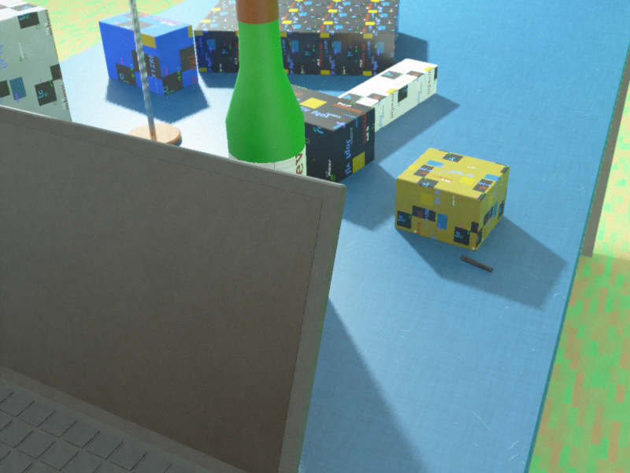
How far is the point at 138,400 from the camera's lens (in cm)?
45.7

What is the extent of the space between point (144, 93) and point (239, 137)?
0.320m

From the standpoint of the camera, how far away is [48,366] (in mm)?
489

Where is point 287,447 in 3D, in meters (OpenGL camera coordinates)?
(-0.015, -0.118, -0.413)

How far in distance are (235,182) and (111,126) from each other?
53.5cm

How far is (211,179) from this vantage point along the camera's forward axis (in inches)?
16.26

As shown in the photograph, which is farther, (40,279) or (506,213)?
(506,213)

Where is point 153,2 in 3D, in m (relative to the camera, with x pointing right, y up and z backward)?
(-0.781, 1.133, -3.586)

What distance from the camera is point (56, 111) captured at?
0.642m

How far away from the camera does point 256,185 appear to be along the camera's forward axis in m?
0.400

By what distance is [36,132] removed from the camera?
0.467m

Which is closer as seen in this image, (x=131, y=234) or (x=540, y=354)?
(x=131, y=234)

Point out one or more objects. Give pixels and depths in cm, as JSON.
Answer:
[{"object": "box", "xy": [159, 52], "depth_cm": 93.8}]

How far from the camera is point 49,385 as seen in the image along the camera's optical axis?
1.609 feet

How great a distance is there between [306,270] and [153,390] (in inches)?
5.28

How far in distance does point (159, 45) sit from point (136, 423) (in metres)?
0.600

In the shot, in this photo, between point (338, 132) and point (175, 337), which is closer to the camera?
point (175, 337)

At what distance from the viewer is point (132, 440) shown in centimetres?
46.1
